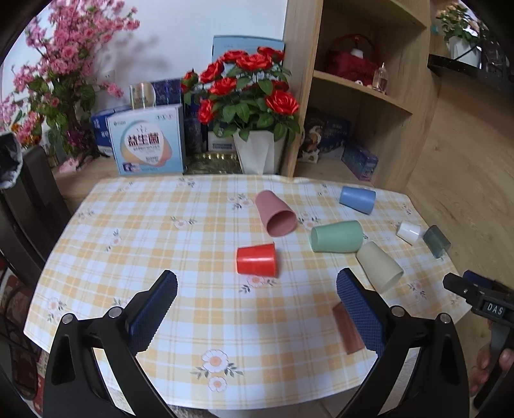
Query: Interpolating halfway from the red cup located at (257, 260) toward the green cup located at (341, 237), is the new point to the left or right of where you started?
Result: right
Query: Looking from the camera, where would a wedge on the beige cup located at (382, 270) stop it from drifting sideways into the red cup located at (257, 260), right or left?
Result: left
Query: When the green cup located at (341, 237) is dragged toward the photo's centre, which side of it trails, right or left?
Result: right
